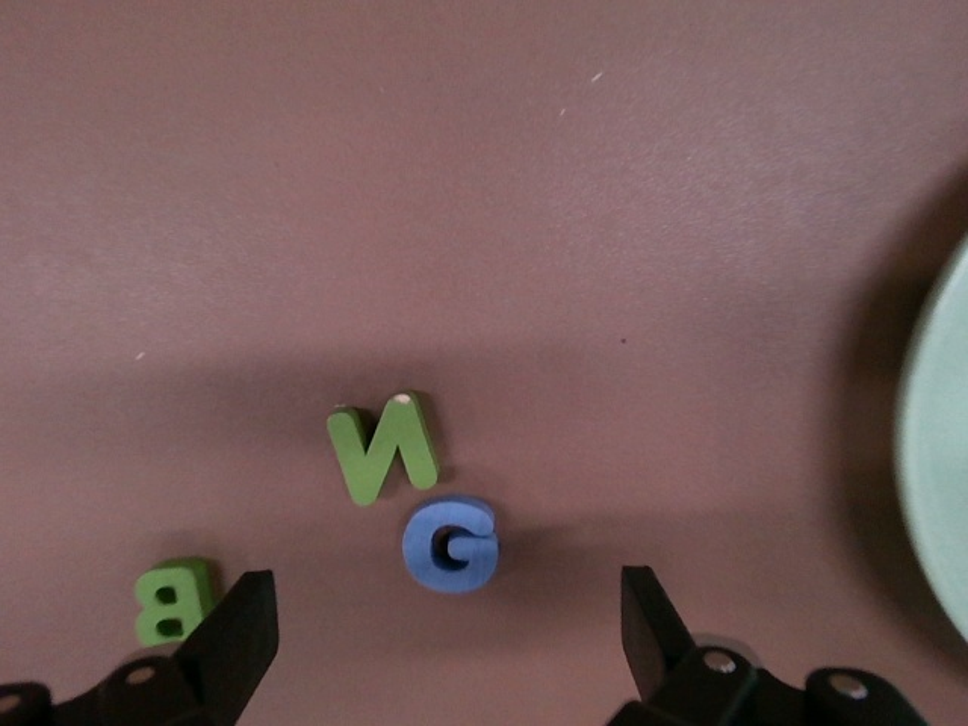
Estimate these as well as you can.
For the jaws to reach the green plate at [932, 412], they need to travel 14.0 centimetres right, 4.5 centimetres up and 0.8 centimetres forward.
